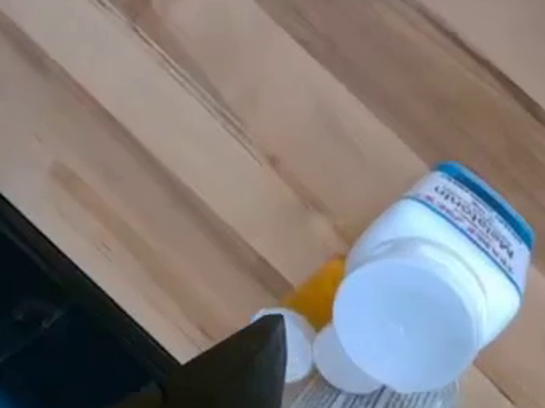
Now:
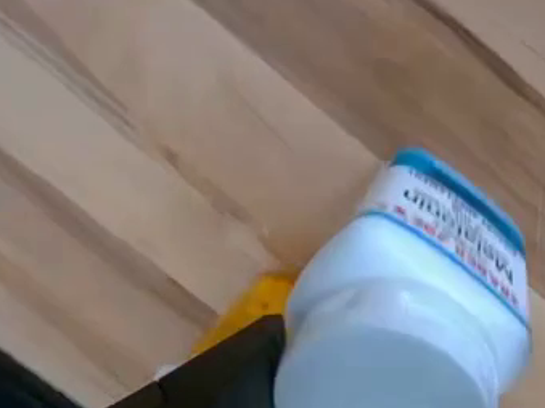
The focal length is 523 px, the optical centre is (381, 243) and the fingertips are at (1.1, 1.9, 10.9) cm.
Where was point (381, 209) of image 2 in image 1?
[416, 196]
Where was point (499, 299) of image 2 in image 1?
[497, 265]
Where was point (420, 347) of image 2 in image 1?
[431, 279]
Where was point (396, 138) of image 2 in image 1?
[442, 155]
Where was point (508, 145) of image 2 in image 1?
[534, 164]
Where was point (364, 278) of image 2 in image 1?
[399, 237]
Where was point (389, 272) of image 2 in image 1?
[416, 234]
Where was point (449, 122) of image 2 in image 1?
[486, 144]
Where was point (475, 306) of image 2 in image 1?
[478, 267]
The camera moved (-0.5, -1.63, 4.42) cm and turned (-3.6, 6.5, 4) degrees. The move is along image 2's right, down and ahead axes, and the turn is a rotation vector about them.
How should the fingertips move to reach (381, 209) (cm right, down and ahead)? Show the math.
Match in image 1: (416, 196)
Lens distortion: small
With the camera's turn undone = (416, 196) rotated by (3.6, -6.5, -4) degrees = (352, 162)
Disparity in y = 162 - 209 = -47 px
Pixels from centre = 162 - 243 = -81 px
Depth = (focal length × move down - pixels from centre × move ahead) / disparity = (523 × (-1.63) - (-81) × 4.42) / (-47) = (-852.49 - (-358.02)) / (-47) = -494.47 / (-47) = 10.5 cm
Right of the camera = (x - centre x) × depth / focal length = (381 - 381) × 10.5 / 523 = 0.0 cm
Down from the camera = (y - centre y) × depth / focal length = (209 - 243) × 10.5 / 523 = -0.7 cm
From the fingertips = (right, down, depth) - fingertips = (0.0, -0.7, 10.5) - (1.1, 1.9, 10.9) = (-1.1, -2.6, -0.4) cm
Between the fingers? no
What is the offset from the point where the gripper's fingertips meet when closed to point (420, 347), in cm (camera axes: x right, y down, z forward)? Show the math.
Match in image 1: (431, 279)
Lens distortion: small
With the camera's turn undone = (431, 279) rotated by (3.6, -6.5, -4) degrees = (373, 245)
Disparity in y = 245 - 347 = -102 px
Pixels from centre = 245 - 243 = 2 px
Depth = (focal length × move down - pixels from centre × move ahead) / disparity = (523 × (-1.63) - 2 × 4.42) / (-102) = (-852.49 - 8.84) / (-102) = -861.33 / (-102) = 8.4 cm
Right of the camera = (x - centre x) × depth / focal length = (420 - 381) × 8.4 / 523 = 0.6 cm
Down from the camera = (y - centre y) × depth / focal length = (347 - 243) × 8.4 / 523 = 1.7 cm
From the fingertips = (right, down, depth) - fingertips = (0.6, 1.7, 8.4) - (1.1, 1.9, 10.9) = (-0.5, -0.2, -2.5) cm
Between the fingers? maybe
